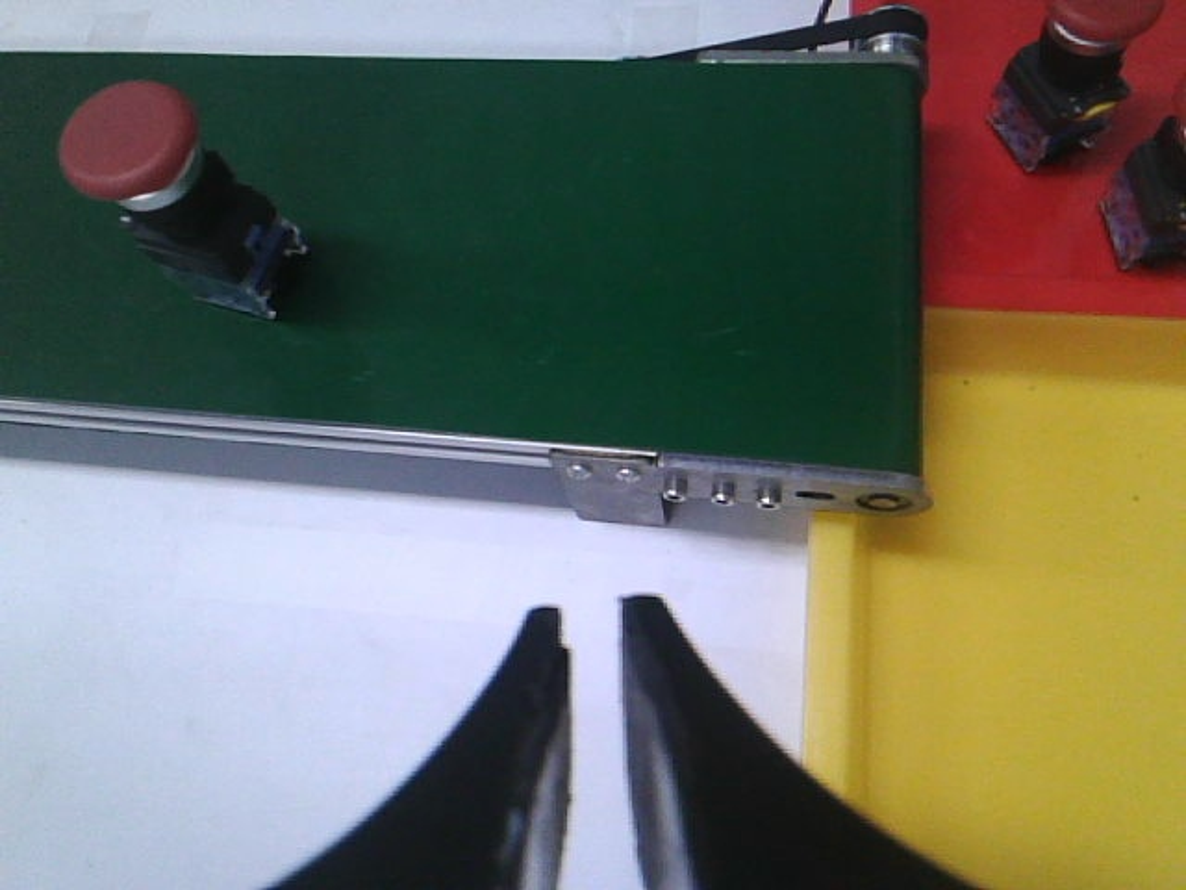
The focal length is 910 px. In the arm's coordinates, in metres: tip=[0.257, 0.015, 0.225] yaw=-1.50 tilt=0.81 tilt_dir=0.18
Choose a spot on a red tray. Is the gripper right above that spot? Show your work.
Red tray: at (1003, 225)
Spot straight below the gripper: (679, 789)
Gap right in the picture ≈ 0.140 m
Gap up in the picture ≈ 0.204 m
Picture right, in the arm's axes = (cos(yaw), sin(yaw)) = (cos(-1.50), sin(-1.50)) = (0.071, -0.997)
Picture up, in the arm's axes = (-sin(yaw), cos(yaw)) = (0.997, 0.071)
Move = gap right · picture right + gap up · picture up = 0.140 · (0.071, -0.997) + 0.204 · (0.997, 0.071) = (0.213, -0.125) m
Target = tip + move = (0.257, 0.015) + (0.213, -0.125) = (0.470, -0.110) m
Length of the move = √(0.213² + (-0.125)²) = 0.247 m
Lined up (within 0.02 m)? 0.247 ≥ 0.02, so no
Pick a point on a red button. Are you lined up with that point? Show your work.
Red button: at (160, 186)
Spot straight below the gripper: (679, 789)
Gap right in the picture ≈ -0.122 m
Gap up in the picture ≈ 0.141 m
Picture right, in the arm's axes = (cos(yaw), sin(yaw)) = (cos(-1.50), sin(-1.50)) = (0.071, -0.997)
Picture up, in the arm's axes = (-sin(yaw), cos(yaw)) = (0.997, 0.071)
Move = gap right · picture right + gap up · picture up = -0.122 · (0.071, -0.997) + 0.141 · (0.997, 0.071) = (0.132, 0.132) m
Target = tip + move = (0.257, 0.015) + (0.132, 0.132) = (0.389, 0.147) m
Length of the move = √(0.132² + 0.132²) = 0.187 m
Lined up (within 0.02 m)? 0.187 ≥ 0.02, so no
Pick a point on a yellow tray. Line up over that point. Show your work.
Yellow tray: at (1036, 594)
Spot straight below the gripper: (679, 789)
Gap right in the picture ≈ 0.123 m
Gap up in the picture ≈ 0.058 m
Picture right, in the arm's axes = (cos(yaw), sin(yaw)) = (cos(-1.50), sin(-1.50)) = (0.071, -0.997)
Picture up, in the arm's axes = (-sin(yaw), cos(yaw)) = (0.997, 0.071)
Move = gap right · picture right + gap up · picture up = 0.123 · (0.071, -0.997) + 0.058 · (0.997, 0.071) = (0.067, -0.119) m
Target = tip + move = (0.257, 0.015) + (0.067, -0.119) = (0.324, -0.104) m
Length of the move = √(0.067² + (-0.119)²) = 0.137 m
Lined up to begin with (within 0.02 m)? 0.137 ≥ 0.02, so no
